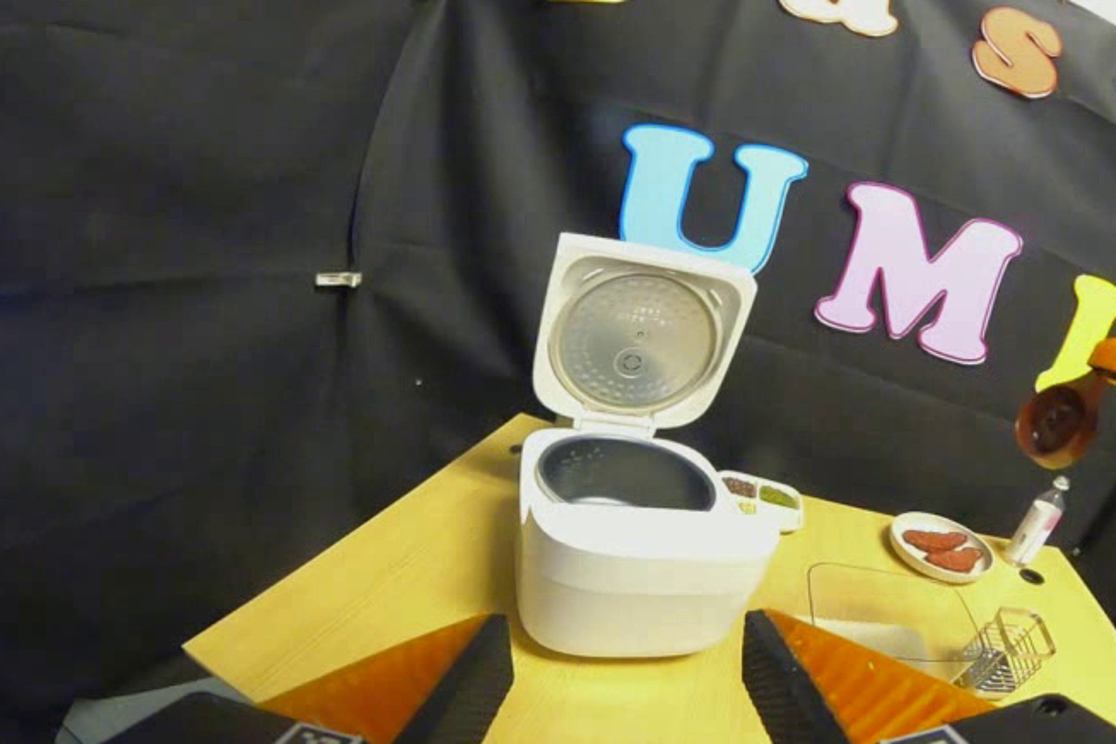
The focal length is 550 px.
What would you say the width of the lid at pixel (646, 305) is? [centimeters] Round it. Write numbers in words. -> Twenty-four centimetres
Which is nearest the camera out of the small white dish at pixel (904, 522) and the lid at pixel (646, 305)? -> The lid
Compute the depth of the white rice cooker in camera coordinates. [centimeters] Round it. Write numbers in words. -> Forty-two centimetres
